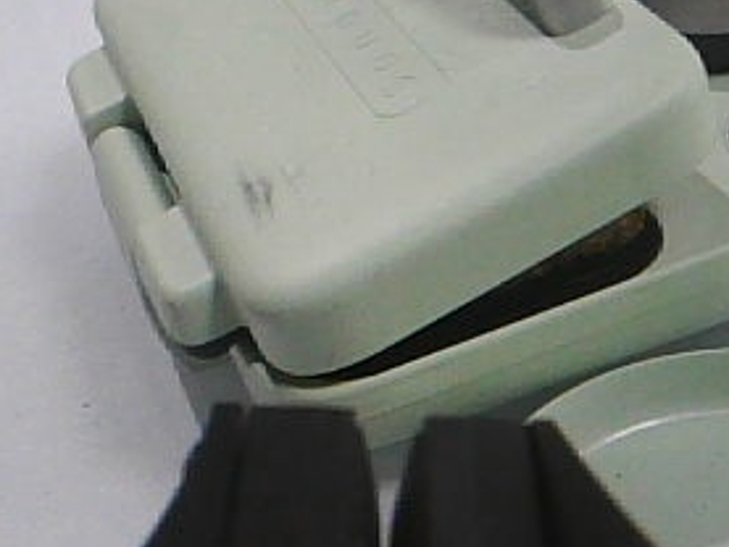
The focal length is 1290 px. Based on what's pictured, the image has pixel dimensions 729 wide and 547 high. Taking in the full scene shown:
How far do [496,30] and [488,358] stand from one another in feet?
0.36

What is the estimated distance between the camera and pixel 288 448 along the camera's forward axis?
0.10 metres

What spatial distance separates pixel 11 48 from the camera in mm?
745

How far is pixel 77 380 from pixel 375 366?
0.16m

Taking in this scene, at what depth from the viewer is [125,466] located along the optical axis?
467mm

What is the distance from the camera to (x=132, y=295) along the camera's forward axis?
545 millimetres

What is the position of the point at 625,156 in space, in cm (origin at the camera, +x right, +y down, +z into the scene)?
(7.8, -3.5, 38.4)

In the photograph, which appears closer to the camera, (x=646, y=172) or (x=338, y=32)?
(x=646, y=172)

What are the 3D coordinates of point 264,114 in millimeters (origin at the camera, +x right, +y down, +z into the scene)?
(-34, -55, 441)

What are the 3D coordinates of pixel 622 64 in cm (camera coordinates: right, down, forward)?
(8.0, -6.5, 39.4)

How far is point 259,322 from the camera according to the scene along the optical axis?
388mm

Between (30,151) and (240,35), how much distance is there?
20.9cm

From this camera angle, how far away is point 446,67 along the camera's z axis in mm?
423

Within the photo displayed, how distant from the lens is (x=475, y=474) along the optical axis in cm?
10.5

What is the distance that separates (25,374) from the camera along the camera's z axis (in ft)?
1.69

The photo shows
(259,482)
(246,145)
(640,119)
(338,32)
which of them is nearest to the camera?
(259,482)

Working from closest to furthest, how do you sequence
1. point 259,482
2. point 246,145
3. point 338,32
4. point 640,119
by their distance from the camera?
point 259,482, point 640,119, point 246,145, point 338,32

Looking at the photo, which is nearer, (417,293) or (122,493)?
(417,293)

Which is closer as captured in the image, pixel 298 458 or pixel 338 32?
pixel 298 458

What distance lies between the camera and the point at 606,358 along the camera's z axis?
17.02 inches

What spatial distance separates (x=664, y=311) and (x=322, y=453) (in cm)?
33.8

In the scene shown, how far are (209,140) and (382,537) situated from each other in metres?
0.14

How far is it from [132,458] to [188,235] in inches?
3.66
